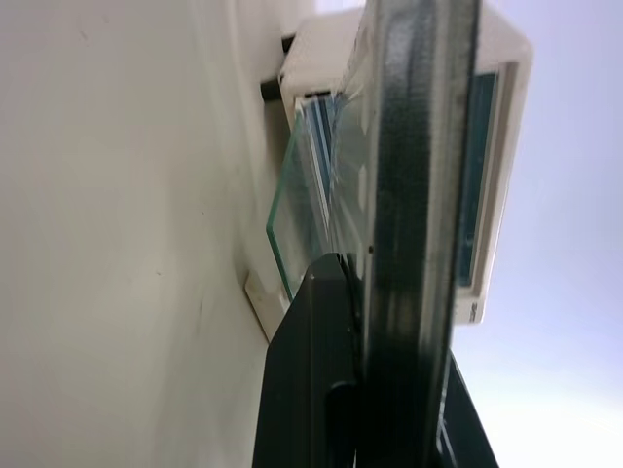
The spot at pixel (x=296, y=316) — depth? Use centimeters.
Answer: About 6.9 centimeters.
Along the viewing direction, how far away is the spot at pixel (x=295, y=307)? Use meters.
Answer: Depth: 0.071 meters.
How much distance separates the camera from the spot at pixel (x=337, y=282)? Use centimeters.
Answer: That's 7.2 centimeters.
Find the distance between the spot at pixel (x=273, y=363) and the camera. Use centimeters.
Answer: Looks like 6.3 centimeters.
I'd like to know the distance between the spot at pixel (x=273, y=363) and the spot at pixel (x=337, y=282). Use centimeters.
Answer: ~1.9 centimeters
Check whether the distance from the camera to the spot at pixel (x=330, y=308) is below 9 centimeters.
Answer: Yes.
